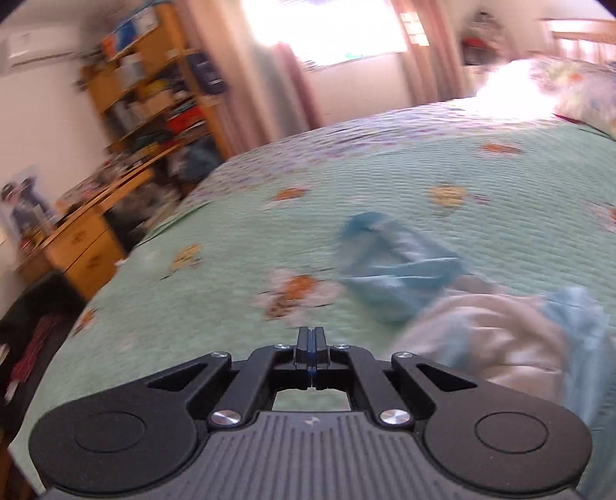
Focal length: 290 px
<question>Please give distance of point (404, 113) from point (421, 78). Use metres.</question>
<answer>1.03</answer>
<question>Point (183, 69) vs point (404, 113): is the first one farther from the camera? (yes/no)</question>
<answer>Yes.</answer>
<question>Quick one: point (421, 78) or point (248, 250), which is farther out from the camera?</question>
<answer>point (421, 78)</answer>
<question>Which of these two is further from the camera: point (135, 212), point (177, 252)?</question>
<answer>point (135, 212)</answer>
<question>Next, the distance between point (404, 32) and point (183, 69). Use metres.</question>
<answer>1.69</answer>
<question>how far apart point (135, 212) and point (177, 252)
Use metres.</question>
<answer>1.54</answer>
